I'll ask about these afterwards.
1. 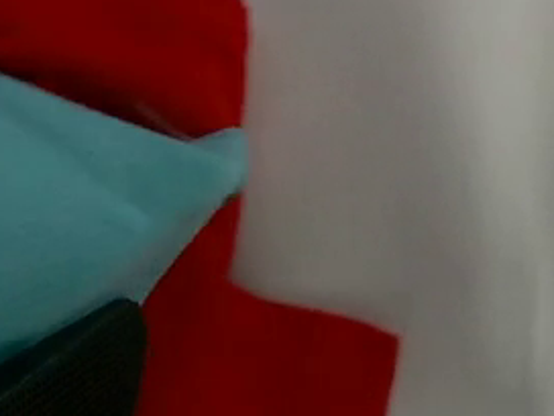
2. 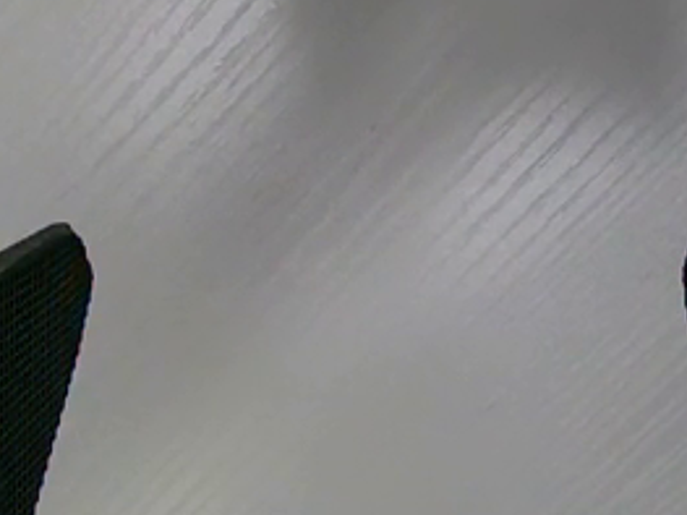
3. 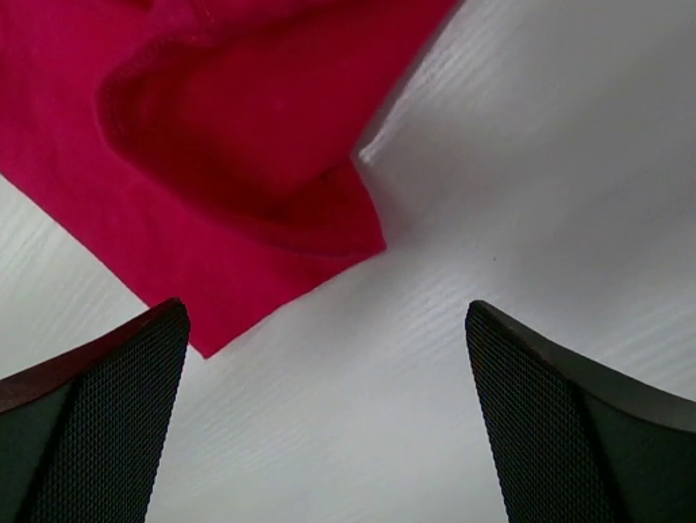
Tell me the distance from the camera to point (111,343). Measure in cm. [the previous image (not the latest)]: 25.2 centimeters.
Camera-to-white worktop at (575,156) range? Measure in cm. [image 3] 15.4 centimeters.
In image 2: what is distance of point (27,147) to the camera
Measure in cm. 23.0 centimeters.
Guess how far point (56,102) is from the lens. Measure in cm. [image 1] 13.5 centimeters.
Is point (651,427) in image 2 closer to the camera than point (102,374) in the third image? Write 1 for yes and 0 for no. 0
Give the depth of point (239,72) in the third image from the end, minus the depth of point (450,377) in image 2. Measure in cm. -6.4 centimeters.
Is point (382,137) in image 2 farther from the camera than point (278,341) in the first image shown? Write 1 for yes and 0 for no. 1
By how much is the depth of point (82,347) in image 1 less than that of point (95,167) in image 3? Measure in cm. 7.3 centimeters.
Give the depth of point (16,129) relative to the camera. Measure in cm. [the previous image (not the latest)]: 22.9 centimeters.
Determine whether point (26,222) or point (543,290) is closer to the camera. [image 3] Point (543,290).
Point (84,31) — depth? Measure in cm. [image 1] 14.9 centimeters.
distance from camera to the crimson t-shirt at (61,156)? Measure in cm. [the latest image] 20.1 centimeters.
